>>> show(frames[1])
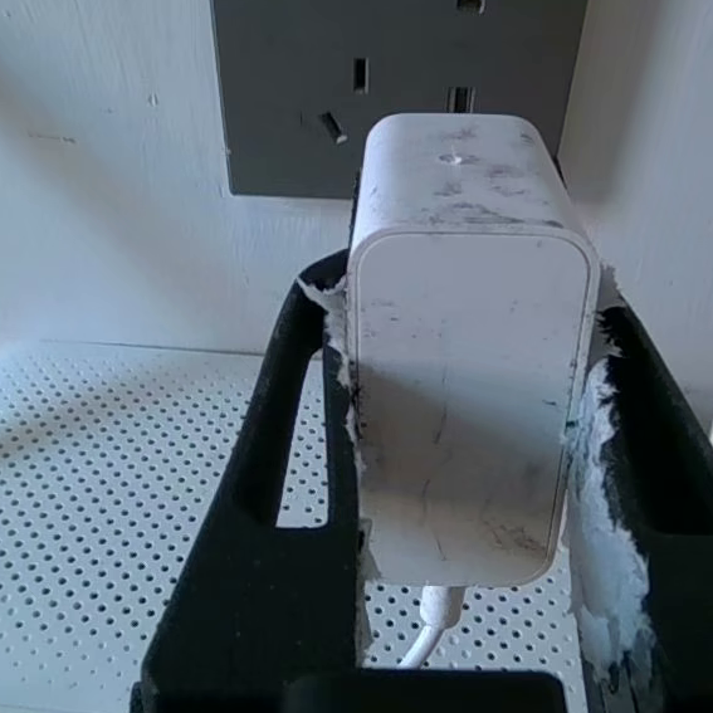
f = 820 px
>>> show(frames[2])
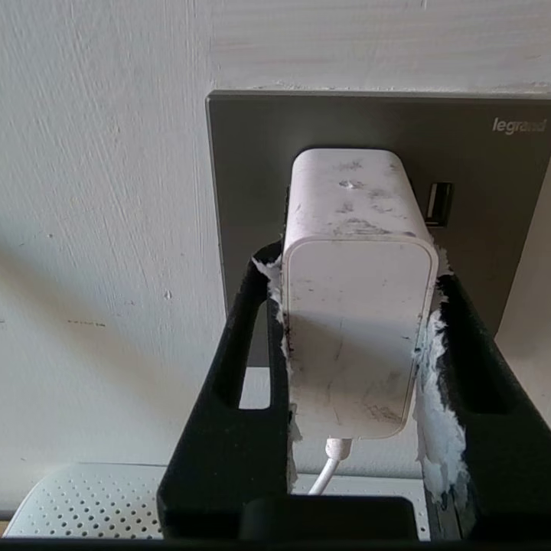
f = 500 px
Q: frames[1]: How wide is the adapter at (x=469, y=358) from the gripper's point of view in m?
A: 0.029 meters
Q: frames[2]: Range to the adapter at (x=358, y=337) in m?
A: 0.106 meters
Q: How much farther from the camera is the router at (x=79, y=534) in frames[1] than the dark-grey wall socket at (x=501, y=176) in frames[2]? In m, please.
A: 0.099 meters
